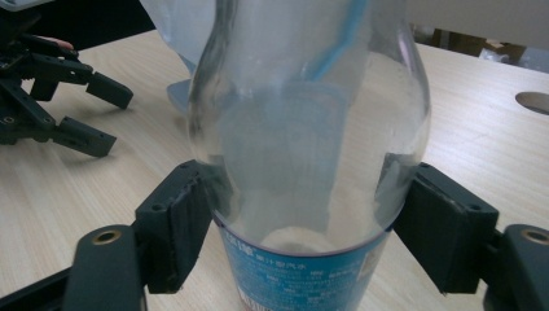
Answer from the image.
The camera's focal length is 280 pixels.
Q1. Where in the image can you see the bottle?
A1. (311, 130)

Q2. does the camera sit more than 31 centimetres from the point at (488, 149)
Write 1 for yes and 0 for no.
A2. 0

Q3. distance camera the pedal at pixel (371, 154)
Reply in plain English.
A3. I don't see any pedal in this image.

